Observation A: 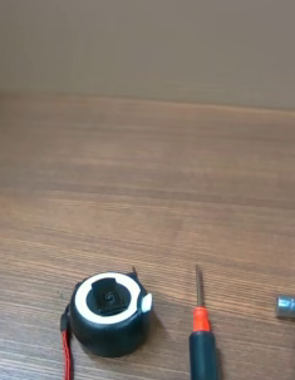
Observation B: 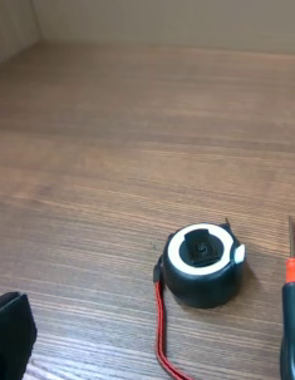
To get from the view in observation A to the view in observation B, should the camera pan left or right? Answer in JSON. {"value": "left"}
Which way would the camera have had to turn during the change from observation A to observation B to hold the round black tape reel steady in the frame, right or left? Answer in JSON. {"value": "right"}
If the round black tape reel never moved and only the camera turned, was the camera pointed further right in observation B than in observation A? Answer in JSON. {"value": "no"}
